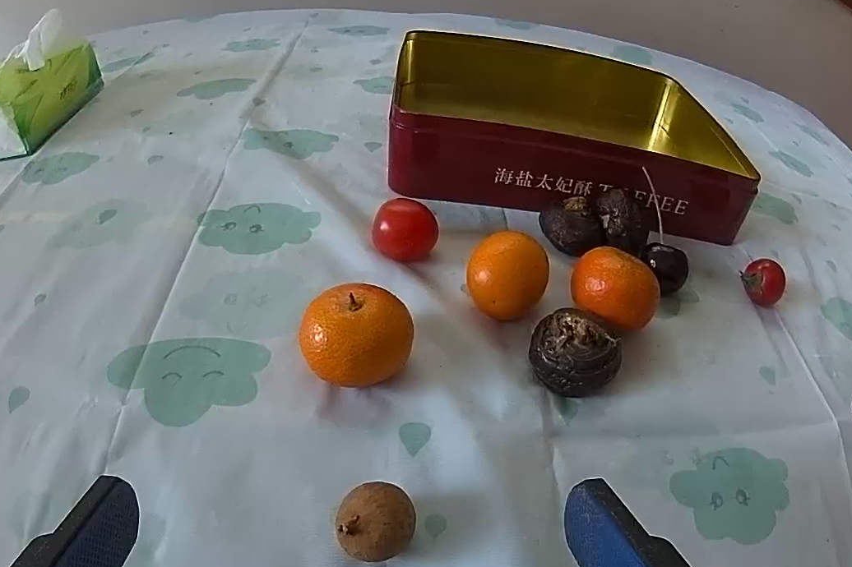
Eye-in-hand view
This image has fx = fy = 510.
Operator: If x increases rightward in the image, is the image x of the green tissue pack at (48, 75) minus the image x of the small brown longan at (377, 516) positive or negative?
Robot: negative
Operator: Suppose scene points in front of the lens get negative z values. Which object's z is the maximum of the two, the green tissue pack at (48, 75) or the small brown longan at (377, 516)?
Robot: the small brown longan
Operator: If the green tissue pack at (48, 75) were laid flat and centered on top of the small brown longan at (377, 516), would it overhang the edges?
Robot: yes
Operator: Suppose the green tissue pack at (48, 75) stays put and the small brown longan at (377, 516) is blown away from it. Would the small brown longan at (377, 516) drift to the right in the photo?
Robot: yes
Operator: If the arm drove the camera straight at either of the green tissue pack at (48, 75) or the small brown longan at (377, 516) at the same speed, which would leave more time to stop before impact?
Robot: the green tissue pack
Operator: If only a small patch of counter is free, is the small brown longan at (377, 516) the worse one to put there rather than the green tissue pack at (48, 75)?
Robot: no
